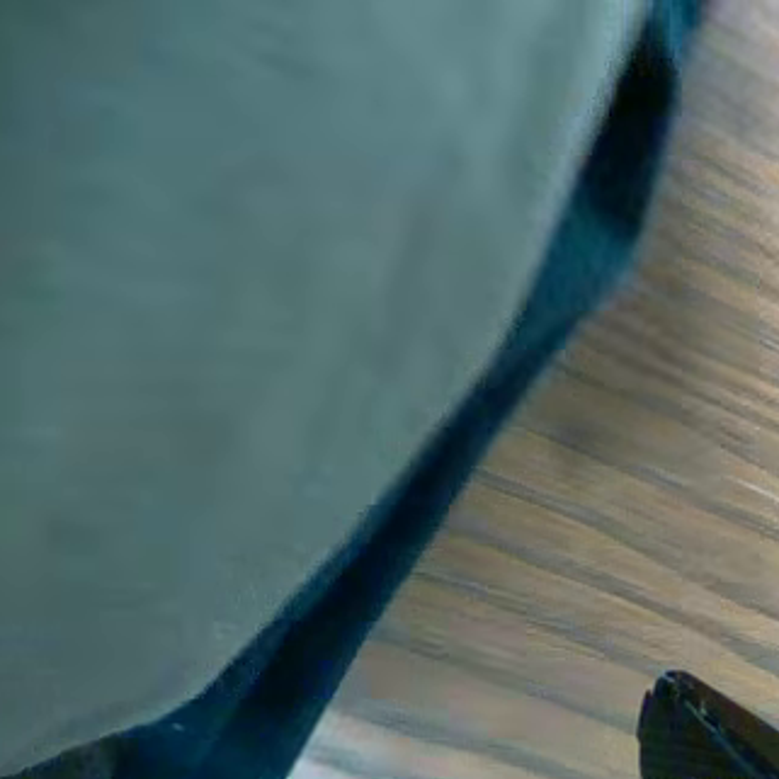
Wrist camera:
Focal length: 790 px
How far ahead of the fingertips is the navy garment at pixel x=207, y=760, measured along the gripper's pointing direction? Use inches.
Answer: About 0.7 inches along the axis.
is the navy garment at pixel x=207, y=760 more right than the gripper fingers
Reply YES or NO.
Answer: NO
